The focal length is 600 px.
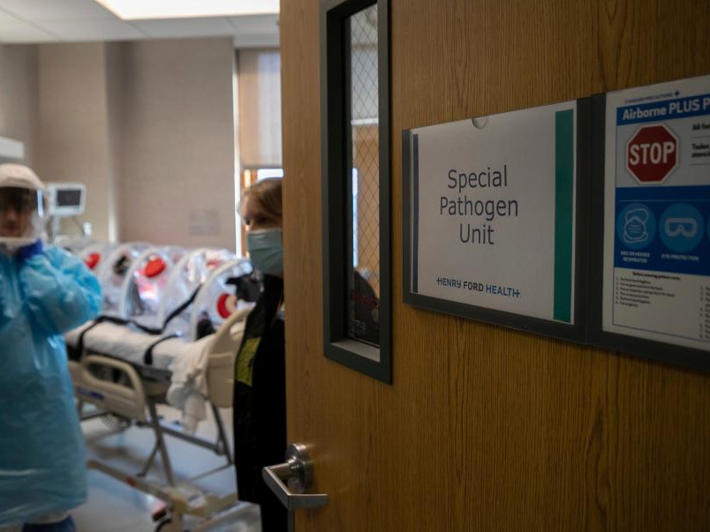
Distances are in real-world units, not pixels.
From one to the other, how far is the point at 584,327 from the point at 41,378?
2.22 meters

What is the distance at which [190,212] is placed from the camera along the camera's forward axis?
5612mm

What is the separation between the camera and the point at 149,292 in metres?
3.63

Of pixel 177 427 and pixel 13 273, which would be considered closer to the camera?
pixel 13 273

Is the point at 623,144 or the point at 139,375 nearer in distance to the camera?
the point at 623,144

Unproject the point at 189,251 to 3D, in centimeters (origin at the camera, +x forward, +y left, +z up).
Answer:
(363, 101, 9)

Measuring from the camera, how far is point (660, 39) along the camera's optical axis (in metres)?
0.51

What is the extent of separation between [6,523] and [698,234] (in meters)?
2.52

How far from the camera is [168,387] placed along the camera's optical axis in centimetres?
299

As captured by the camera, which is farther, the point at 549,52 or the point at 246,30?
the point at 246,30

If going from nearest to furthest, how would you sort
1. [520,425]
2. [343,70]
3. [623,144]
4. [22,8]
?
1. [623,144]
2. [520,425]
3. [343,70]
4. [22,8]

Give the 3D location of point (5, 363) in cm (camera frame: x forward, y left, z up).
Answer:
(218, 129, -36)

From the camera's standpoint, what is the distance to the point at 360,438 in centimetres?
97

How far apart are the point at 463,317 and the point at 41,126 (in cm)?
547

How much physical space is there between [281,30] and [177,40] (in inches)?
194

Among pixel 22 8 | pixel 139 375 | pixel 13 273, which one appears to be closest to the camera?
pixel 13 273

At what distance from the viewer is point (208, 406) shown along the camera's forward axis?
438cm

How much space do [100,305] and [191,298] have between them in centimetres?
68

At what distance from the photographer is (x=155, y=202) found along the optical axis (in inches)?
222

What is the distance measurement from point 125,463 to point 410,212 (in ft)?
11.0

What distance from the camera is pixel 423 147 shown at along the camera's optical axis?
2.51ft

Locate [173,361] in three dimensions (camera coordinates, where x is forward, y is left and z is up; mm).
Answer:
(2769, 845, -444)

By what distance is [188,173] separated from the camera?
5.60m
